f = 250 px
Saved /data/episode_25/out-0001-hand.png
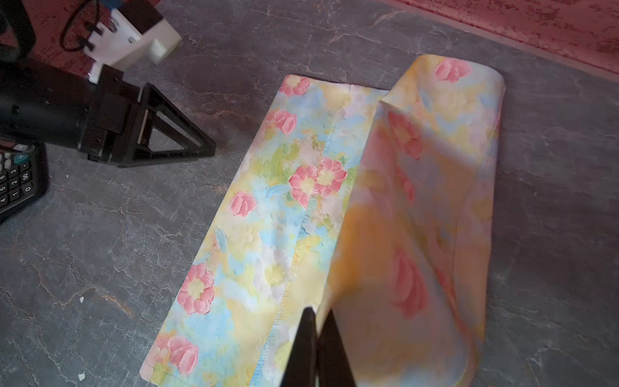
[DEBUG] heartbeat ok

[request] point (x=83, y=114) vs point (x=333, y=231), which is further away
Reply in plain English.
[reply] Point (x=333, y=231) is the more distant one.
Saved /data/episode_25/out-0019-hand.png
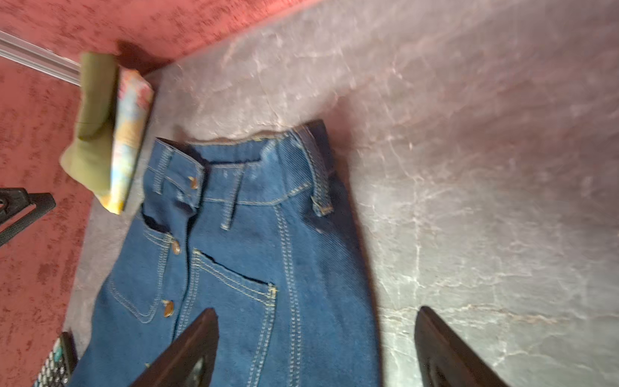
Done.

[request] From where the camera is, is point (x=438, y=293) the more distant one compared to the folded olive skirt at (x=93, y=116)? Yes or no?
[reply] no
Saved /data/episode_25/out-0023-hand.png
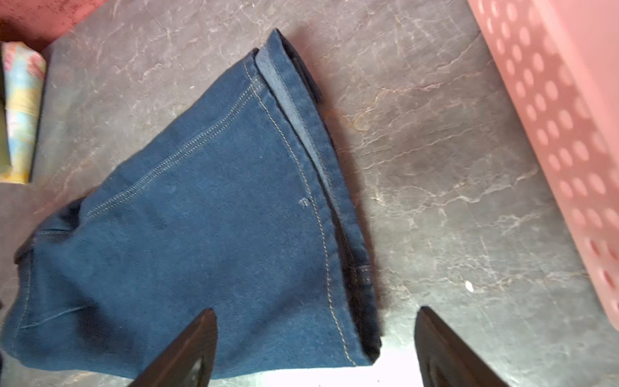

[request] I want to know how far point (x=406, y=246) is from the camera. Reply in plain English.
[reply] 19.0 cm from the camera.
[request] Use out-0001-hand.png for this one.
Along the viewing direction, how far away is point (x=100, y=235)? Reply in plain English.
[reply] Maybe 35.0 cm.
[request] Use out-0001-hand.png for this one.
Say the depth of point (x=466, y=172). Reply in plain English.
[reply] Depth: 25.9 cm.
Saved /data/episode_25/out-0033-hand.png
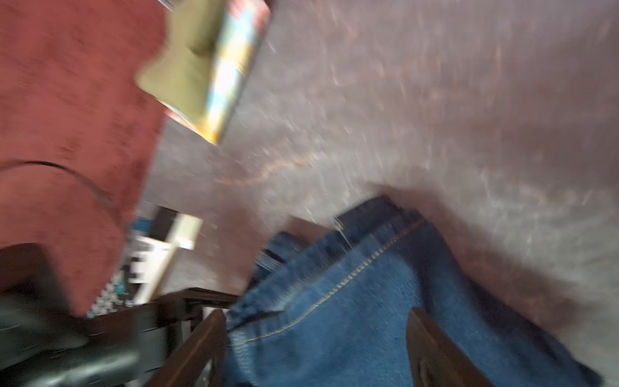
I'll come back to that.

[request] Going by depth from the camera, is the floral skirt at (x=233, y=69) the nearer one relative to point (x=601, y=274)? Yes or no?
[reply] no
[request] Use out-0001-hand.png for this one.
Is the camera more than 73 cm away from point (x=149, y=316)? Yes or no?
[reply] no
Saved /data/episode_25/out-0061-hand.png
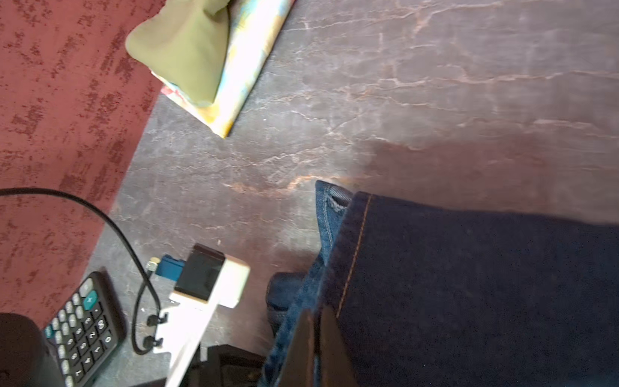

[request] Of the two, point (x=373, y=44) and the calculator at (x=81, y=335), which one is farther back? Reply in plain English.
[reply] That's the calculator at (x=81, y=335).
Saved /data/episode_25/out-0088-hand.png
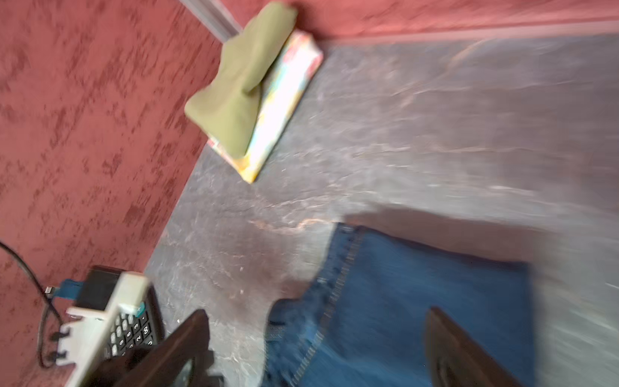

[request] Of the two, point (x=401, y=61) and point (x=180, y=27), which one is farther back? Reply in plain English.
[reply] That would be point (x=180, y=27).
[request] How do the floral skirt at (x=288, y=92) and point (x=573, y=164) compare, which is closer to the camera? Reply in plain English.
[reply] I'd say point (x=573, y=164).
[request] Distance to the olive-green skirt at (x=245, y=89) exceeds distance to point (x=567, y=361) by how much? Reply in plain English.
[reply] Around 19.0 cm, I think.
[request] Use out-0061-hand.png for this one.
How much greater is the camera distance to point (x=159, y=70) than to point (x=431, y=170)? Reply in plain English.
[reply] 11.0 cm, approximately.
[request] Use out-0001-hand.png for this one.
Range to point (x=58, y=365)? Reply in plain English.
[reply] 30.6 cm, roughly.
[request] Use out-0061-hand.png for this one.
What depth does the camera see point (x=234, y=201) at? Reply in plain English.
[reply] It's 31.0 cm away.
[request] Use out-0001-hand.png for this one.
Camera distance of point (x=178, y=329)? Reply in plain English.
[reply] Roughly 28.8 cm.
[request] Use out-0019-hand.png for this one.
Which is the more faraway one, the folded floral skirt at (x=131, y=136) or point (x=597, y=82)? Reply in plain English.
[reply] Farther: the folded floral skirt at (x=131, y=136)
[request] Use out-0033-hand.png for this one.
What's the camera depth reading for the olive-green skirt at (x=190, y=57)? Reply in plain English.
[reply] Looks like 37.3 cm.
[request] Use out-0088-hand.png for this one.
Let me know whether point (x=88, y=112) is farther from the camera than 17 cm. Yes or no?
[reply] yes
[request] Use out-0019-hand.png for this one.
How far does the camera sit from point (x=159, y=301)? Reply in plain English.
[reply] Its depth is about 34.6 cm.
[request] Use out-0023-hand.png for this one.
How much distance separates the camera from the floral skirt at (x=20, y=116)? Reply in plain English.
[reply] 44.3 cm, roughly.
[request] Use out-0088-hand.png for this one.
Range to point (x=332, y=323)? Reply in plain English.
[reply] About 25.1 cm from the camera.
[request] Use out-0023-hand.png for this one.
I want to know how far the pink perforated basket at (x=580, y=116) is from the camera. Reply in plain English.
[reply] The depth is 10.3 cm.
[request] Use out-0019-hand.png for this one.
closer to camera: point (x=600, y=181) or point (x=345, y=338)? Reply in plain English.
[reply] I'd say point (x=600, y=181).
